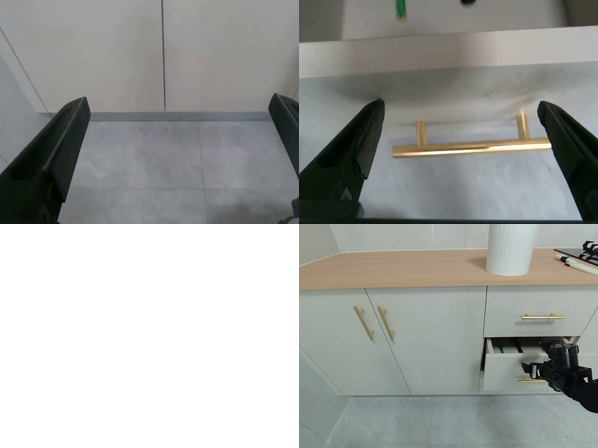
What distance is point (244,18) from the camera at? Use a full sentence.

In camera coordinates, point (244,18) has a depth of 23.0 inches.

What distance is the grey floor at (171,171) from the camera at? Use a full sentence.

In camera coordinates, the grey floor at (171,171) has a depth of 33.6 inches.

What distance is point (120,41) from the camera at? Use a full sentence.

In camera coordinates, point (120,41) has a depth of 25.8 inches.

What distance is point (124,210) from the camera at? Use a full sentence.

In camera coordinates, point (124,210) has a depth of 30.7 inches.

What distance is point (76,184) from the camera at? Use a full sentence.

In camera coordinates, point (76,184) has a depth of 33.1 inches.

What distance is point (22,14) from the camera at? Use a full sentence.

In camera coordinates, point (22,14) has a depth of 24.0 inches.

